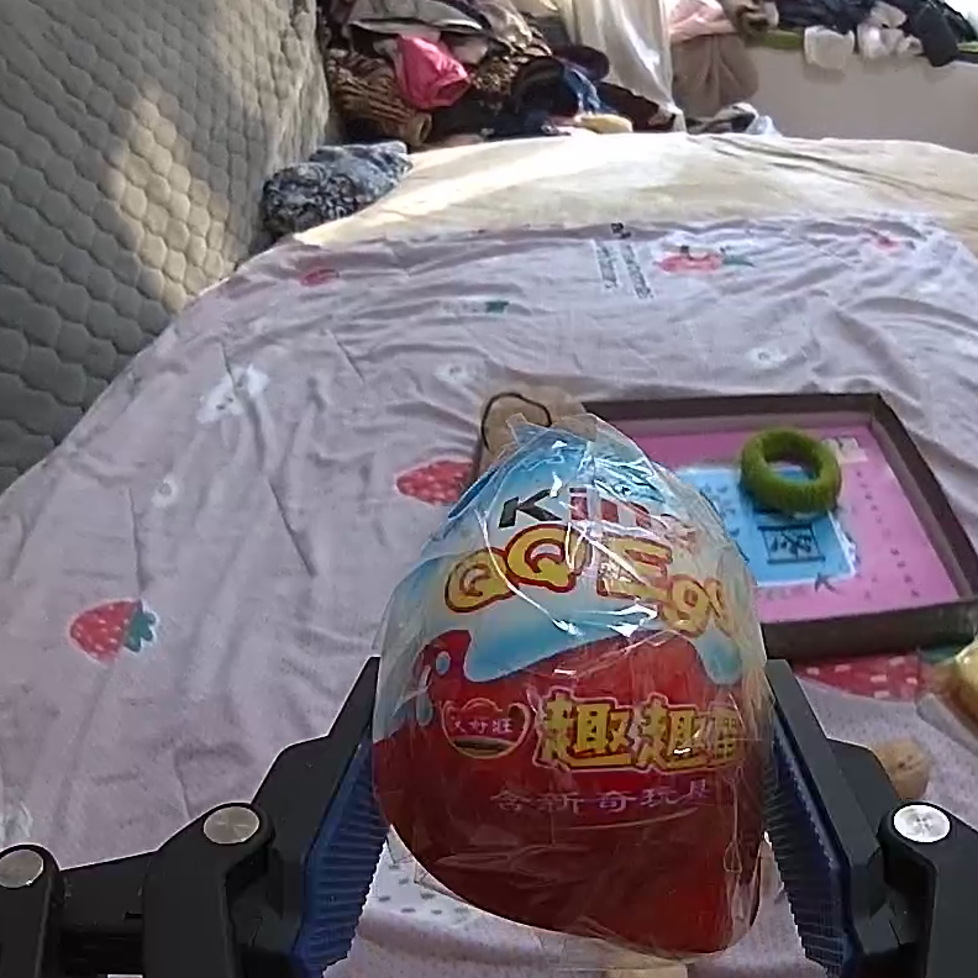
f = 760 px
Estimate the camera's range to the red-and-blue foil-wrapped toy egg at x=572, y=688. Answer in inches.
3.2
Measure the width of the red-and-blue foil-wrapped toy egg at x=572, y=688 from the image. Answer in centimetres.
5.0
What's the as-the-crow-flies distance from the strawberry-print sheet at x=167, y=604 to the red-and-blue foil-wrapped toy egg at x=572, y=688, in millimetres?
451
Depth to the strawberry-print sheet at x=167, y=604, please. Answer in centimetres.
43.8
